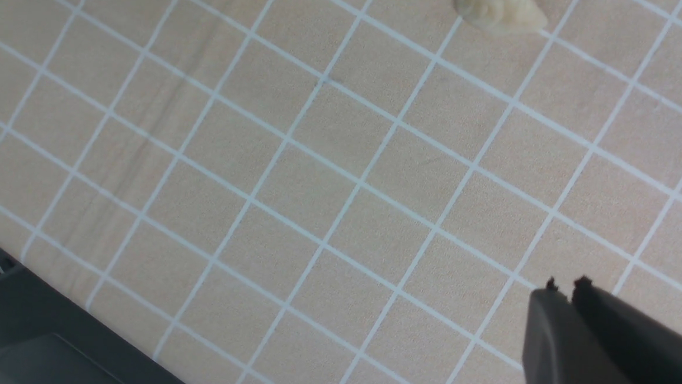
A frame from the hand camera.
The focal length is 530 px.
### What's the distance from my viewpoint to the point at <260, 344>?
About 30.0 centimeters

### The point at <438, 199> is how far from the camera?
About 29.3 centimeters

### Need depth of the point at <233, 19> from the camera.
About 31.1 centimeters

### distance from camera to the point at <387, 325>?
About 29.3 centimeters

### Find the real distance, not the image one, between the point at <114, 82> and the point at <233, 19>.
About 7.9 centimeters

